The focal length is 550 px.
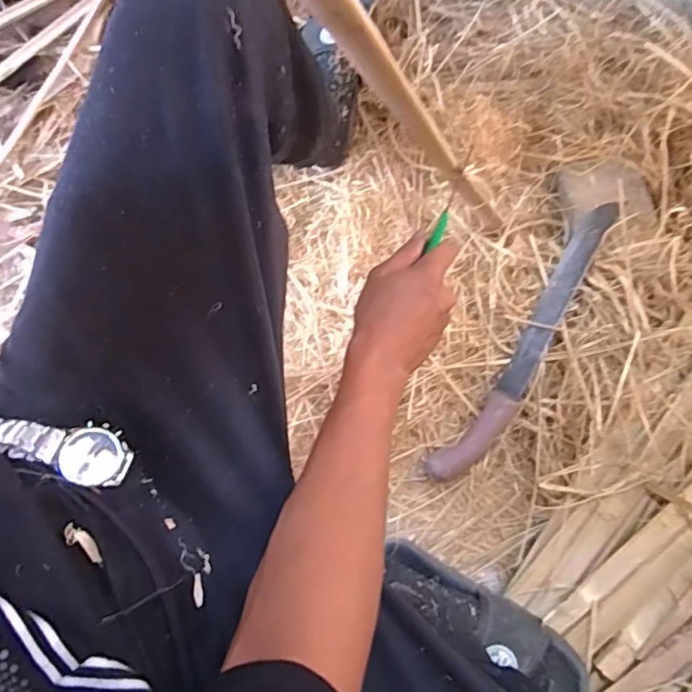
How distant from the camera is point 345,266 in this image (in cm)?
74.8

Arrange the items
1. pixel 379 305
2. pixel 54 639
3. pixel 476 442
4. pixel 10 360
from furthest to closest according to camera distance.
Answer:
pixel 476 442 → pixel 379 305 → pixel 10 360 → pixel 54 639

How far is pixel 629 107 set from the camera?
0.698m

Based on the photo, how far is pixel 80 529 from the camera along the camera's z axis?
13.45 inches

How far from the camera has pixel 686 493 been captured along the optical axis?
0.591 metres

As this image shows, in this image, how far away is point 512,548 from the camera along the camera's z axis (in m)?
0.691

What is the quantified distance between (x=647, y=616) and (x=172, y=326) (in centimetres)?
57.3

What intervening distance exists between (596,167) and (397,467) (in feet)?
1.534

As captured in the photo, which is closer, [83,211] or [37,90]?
[83,211]

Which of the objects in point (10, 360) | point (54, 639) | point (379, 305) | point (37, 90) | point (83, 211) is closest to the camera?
point (54, 639)

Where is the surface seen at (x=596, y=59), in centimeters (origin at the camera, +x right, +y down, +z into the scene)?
(33.9, -38.9, 72.0)

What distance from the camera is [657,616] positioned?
599 millimetres

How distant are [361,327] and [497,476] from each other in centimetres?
37.0

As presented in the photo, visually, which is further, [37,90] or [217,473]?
[37,90]

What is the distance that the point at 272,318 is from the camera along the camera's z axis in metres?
0.371

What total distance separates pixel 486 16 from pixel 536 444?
61.7 cm

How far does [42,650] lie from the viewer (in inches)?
11.76

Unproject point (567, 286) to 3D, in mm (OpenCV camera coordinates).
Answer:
(279, -76, 691)

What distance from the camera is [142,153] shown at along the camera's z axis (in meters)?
0.327

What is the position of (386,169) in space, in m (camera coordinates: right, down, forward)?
(0.057, -0.253, 0.772)

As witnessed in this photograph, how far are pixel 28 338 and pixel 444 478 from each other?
0.490 metres

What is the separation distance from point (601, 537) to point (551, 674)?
5.84 inches

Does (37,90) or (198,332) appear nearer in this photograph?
(198,332)
